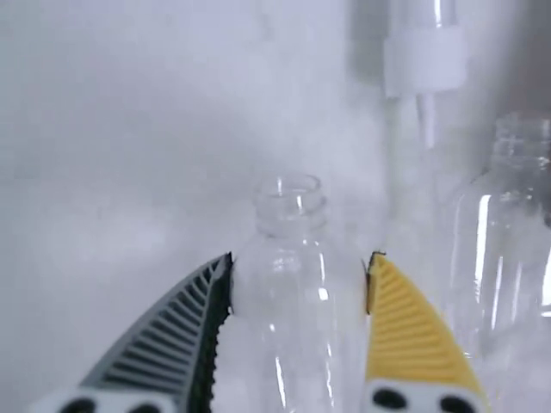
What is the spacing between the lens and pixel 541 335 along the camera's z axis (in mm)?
167

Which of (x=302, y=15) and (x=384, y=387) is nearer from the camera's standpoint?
(x=384, y=387)

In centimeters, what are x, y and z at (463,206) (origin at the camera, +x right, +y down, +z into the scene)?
(7.1, -0.1, 14.7)

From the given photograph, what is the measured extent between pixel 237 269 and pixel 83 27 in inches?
3.68

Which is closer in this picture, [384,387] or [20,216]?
[384,387]

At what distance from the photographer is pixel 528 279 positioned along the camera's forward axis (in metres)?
0.158

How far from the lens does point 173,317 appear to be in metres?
0.099

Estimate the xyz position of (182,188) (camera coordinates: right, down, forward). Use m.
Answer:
(-0.035, -0.008, 0.146)

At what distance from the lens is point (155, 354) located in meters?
0.087

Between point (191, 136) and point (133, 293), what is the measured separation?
0.072m

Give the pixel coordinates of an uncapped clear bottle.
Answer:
(297,284)

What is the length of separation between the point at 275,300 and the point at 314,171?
0.159 feet

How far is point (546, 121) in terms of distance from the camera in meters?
0.135

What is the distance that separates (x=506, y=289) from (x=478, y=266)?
0.68 inches

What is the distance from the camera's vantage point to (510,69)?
13.0cm

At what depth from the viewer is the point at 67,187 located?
14.7 centimetres

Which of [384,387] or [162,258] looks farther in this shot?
[162,258]

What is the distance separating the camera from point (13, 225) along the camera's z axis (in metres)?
0.153
